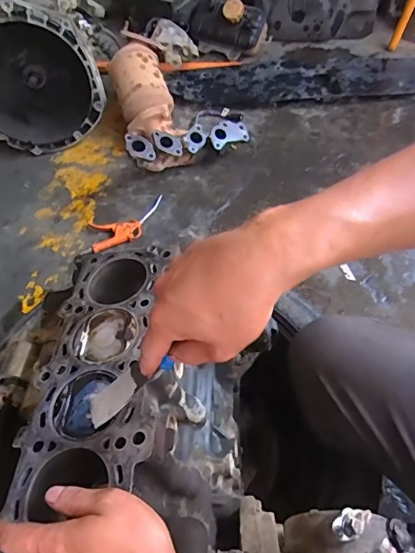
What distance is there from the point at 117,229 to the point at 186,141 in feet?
0.904

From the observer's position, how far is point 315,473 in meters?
0.669

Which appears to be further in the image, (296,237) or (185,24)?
(185,24)

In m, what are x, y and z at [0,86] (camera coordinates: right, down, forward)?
(-0.551, -0.505, 1.141)

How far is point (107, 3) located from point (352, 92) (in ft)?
3.798

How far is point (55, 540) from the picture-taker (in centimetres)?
30.9

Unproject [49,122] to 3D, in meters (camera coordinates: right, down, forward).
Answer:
(-0.458, -0.446, 1.244)

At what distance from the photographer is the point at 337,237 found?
263mm

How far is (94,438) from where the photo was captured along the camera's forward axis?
397 mm

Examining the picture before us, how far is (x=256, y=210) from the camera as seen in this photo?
1075 mm

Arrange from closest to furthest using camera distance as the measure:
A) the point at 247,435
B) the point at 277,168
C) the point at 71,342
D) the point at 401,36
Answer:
the point at 71,342
the point at 247,435
the point at 277,168
the point at 401,36

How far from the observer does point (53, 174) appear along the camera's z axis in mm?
1153

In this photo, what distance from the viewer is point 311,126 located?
4.060ft

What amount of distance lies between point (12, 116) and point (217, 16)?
0.715m

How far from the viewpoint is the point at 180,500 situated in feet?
1.504

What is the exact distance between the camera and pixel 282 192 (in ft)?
3.754

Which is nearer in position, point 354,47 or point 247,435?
point 247,435

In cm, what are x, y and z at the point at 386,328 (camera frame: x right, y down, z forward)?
(21.9, 6.4, 52.7)

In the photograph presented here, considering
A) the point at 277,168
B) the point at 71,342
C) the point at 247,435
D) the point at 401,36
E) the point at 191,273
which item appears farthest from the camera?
the point at 401,36

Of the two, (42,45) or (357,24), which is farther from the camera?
(357,24)

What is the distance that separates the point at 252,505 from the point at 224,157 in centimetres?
87.9

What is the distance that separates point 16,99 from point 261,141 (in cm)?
68.2

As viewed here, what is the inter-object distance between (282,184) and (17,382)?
32.06 inches
